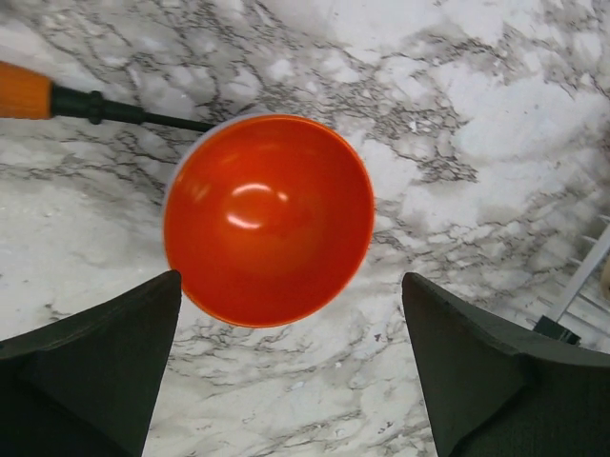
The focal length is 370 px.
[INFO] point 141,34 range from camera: 19.6 cm
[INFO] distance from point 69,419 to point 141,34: 19.0 cm
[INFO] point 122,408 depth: 10.1 cm
